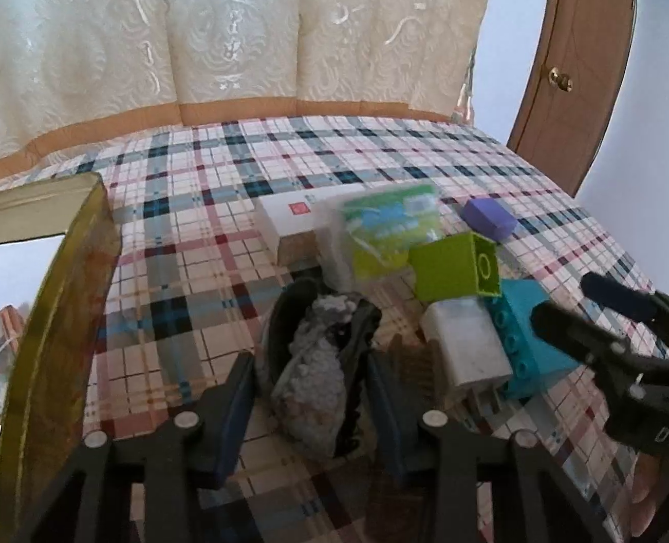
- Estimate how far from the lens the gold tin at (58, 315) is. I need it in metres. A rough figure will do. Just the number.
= 0.09
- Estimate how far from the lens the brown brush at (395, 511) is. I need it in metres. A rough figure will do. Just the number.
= 0.09
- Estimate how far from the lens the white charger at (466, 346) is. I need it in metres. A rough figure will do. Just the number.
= 0.14
